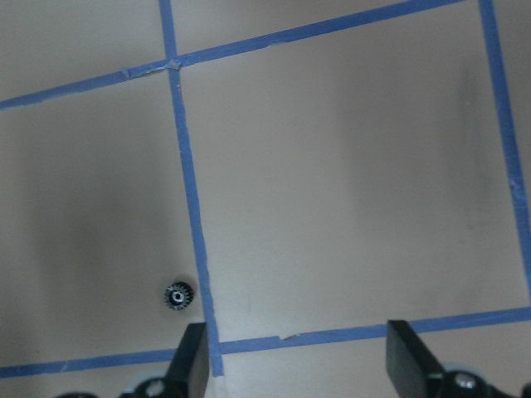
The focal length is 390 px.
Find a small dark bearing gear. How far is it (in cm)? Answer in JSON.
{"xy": [179, 292], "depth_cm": 31.5}
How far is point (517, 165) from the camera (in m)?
0.279
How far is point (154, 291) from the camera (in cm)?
32.3
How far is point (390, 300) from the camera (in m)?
0.294
